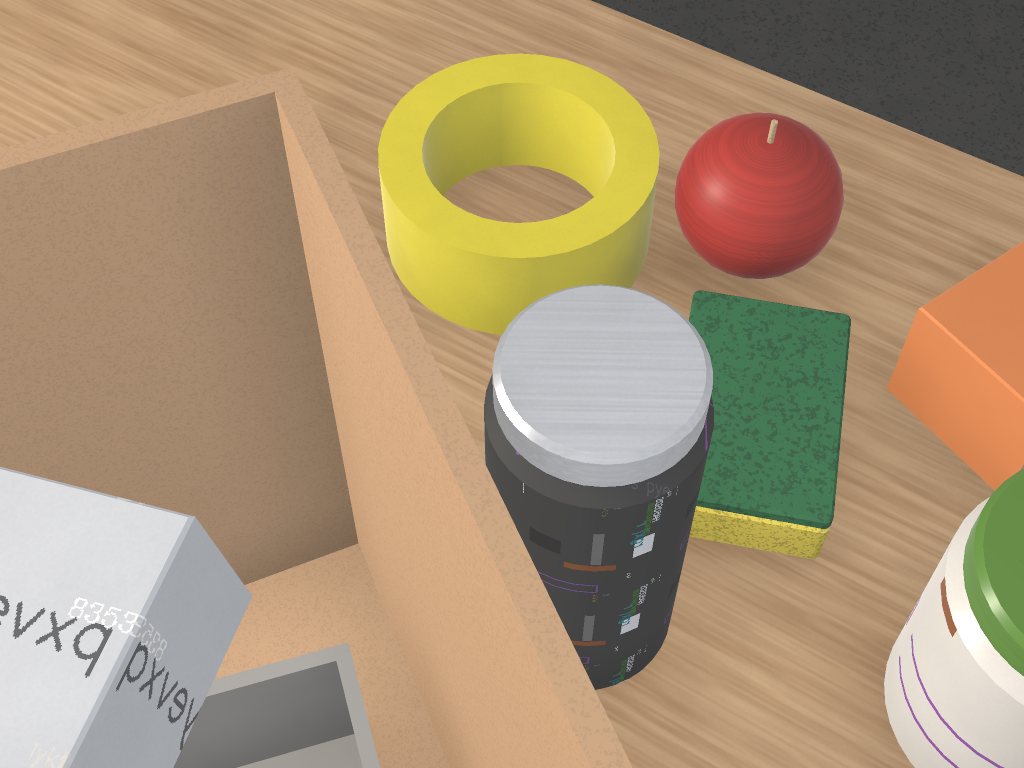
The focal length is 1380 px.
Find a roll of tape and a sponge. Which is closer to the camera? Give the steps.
Roll of tape: at (515, 130), depth ≈ 58.7 cm
Sponge: at (771, 422), depth ≈ 49.3 cm
Comparison: 49.3 < 58.7
Closer to the camera: sponge
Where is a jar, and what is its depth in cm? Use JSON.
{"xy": [602, 461], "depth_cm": 34.6}
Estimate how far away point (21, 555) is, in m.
0.262
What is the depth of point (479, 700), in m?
0.328
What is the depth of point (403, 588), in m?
0.404
